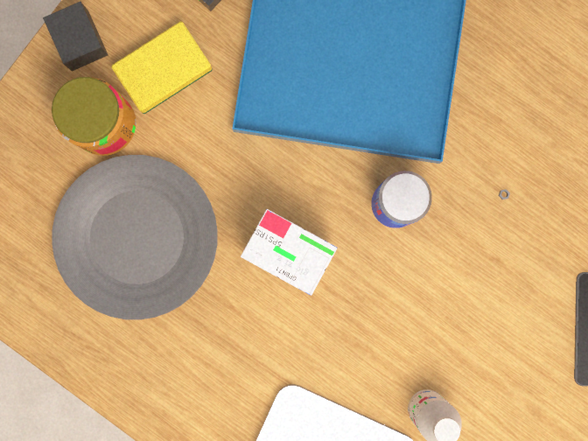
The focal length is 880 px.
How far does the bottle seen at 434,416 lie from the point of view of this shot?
The bottle seen at 434,416 is at a depth of 1.055 metres.

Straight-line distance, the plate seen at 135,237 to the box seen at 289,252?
The straight-line distance between the plate seen at 135,237 and the box seen at 289,252 is 0.268 metres.

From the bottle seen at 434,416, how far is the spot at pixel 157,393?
A straight line from the bottle seen at 434,416 to the spot at pixel 157,393 would be 0.380 metres long.

